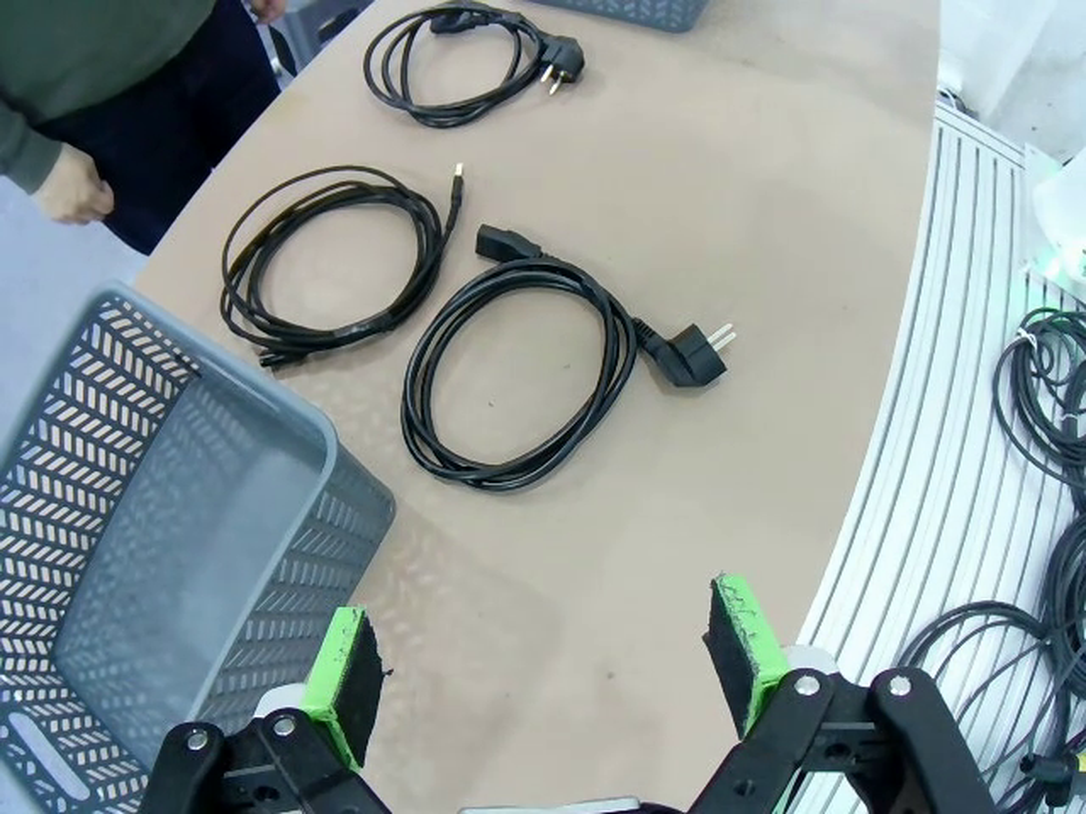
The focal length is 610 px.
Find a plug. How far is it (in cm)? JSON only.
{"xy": [688, 360], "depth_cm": 36.8}
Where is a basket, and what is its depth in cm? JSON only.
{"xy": [190, 518], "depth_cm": 38.5}
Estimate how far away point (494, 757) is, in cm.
33.0
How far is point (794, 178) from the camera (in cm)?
43.7
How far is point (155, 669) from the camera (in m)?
0.35
